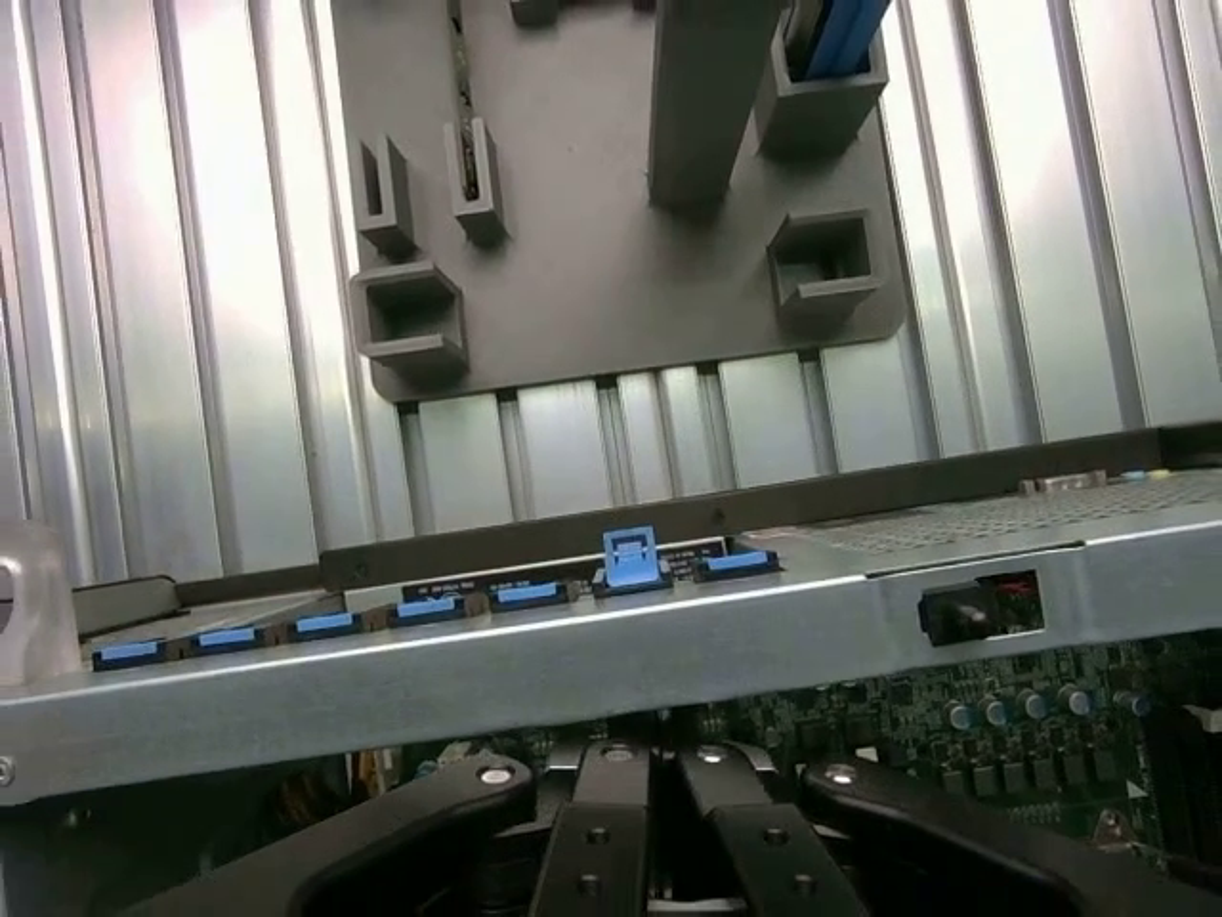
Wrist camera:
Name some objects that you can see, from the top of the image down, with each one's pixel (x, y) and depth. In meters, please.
blue plastic tool: [852, 50]; 0.245 m
gray plastic tool holder: [711, 56]; 0.189 m
gray plastic tool holder: [814, 119]; 0.273 m
gray plastic tool holder: [384, 216]; 0.272 m
gray plastic tool holder: [482, 220]; 0.278 m
gray plastic tool holder: [821, 268]; 0.281 m
gray plastic tool holder: [409, 319]; 0.280 m
metal server chassis: [1133, 560]; 0.120 m
green circuit board: [1056, 740]; 0.262 m

